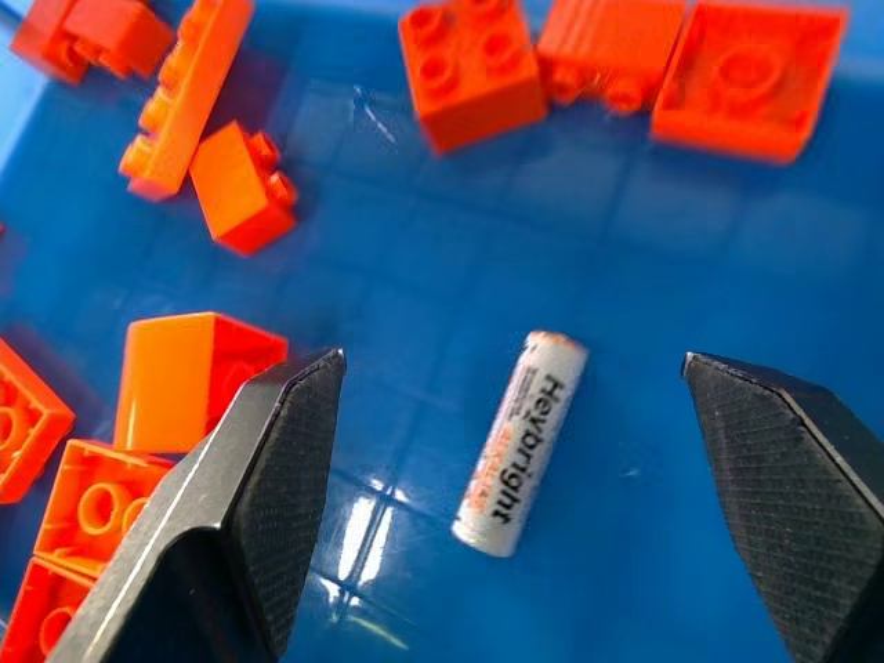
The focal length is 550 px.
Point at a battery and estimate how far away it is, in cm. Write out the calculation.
Pixel: (492, 514)
Opposite edges: (479, 548), (562, 335)
Size in the image = sqrt((562 - 479)^2 + (548 - 335)^2) = 229 px
Real size: about 5.1 cm
Depth = focal length * real size / size in the image = 550 * 5.1 / 229 = 12.2 cm
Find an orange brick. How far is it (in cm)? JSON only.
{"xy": [195, 69], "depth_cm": 17.4}
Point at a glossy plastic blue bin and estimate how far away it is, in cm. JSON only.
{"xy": [421, 263], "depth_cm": 14.7}
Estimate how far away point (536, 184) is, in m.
0.141
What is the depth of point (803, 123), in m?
0.114
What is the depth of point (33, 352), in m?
0.186
